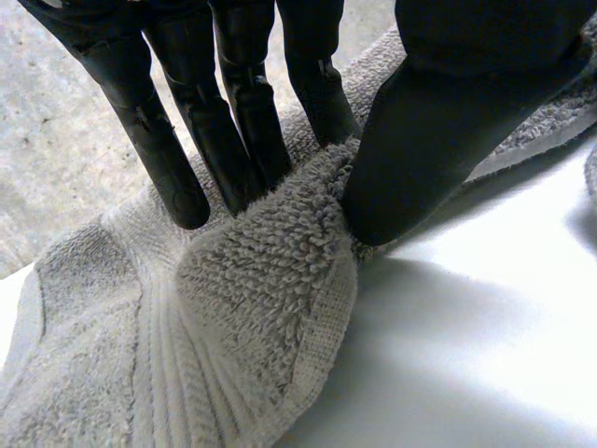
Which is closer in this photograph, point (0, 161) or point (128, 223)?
point (128, 223)

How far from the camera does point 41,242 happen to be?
1.705ft

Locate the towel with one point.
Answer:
[252, 309]

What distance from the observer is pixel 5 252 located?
49.3cm

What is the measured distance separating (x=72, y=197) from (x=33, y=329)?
436 mm

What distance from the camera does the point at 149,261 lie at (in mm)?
191

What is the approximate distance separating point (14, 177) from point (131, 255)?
17.21 inches

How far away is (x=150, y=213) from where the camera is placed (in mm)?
200

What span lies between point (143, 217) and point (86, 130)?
45.2cm

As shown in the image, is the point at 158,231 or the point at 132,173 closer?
the point at 158,231

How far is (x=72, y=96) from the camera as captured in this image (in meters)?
0.544

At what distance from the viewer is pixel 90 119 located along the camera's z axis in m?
0.561

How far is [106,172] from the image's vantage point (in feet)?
1.889

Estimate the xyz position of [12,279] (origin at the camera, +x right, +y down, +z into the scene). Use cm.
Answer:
(-37.3, 6.8, 47.2)

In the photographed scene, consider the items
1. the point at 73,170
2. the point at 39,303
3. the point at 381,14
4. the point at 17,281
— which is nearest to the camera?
the point at 39,303

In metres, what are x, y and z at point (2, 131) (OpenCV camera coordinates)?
(-0.402, -0.130, 0.491)

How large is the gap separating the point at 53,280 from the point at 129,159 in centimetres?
44.6

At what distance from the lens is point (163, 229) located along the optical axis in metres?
0.196
